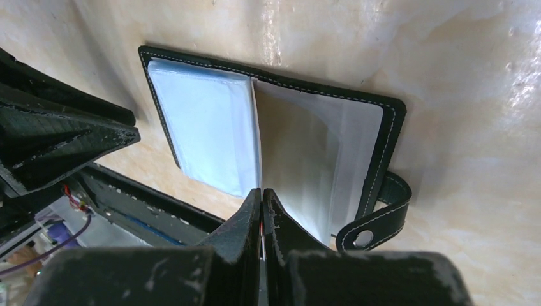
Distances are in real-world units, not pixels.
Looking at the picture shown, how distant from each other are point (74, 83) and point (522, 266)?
0.354 metres

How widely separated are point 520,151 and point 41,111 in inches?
9.48

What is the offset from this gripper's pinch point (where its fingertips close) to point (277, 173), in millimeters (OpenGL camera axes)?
(9, 9, -29)

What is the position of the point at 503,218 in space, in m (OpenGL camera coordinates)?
(0.104, -0.029, -0.122)

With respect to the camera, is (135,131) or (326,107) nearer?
(326,107)

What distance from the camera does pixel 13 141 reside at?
0.169 metres

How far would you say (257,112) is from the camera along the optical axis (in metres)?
0.156

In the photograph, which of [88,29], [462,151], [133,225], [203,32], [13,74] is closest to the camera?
[462,151]

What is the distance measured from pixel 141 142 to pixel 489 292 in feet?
0.915

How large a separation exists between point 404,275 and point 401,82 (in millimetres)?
97

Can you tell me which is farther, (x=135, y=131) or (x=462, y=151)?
(x=135, y=131)

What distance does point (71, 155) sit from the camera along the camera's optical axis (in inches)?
7.65

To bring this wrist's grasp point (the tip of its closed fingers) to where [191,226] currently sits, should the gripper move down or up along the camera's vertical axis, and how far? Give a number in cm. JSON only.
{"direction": "down", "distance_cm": 6.2}

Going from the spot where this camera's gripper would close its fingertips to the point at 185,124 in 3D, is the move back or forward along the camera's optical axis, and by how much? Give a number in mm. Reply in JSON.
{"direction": "forward", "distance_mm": 35}

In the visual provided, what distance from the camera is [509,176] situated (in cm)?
11.0

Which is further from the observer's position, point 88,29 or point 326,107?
point 88,29

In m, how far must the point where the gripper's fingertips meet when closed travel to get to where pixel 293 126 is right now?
0.039

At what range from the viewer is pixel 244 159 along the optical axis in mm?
175

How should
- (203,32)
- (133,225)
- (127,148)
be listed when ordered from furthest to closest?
(133,225), (127,148), (203,32)

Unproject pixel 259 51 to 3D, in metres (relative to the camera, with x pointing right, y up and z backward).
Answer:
(-0.005, 0.051, -0.135)

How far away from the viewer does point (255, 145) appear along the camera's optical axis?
161 millimetres

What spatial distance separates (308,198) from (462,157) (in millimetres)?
88

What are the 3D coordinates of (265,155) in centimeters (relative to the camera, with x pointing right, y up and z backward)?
(-0.3, 0.0, -17.4)

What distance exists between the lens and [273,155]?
0.171m

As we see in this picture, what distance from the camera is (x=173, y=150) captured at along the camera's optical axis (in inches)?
9.00

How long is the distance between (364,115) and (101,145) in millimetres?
186

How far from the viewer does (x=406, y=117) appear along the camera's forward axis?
118 mm
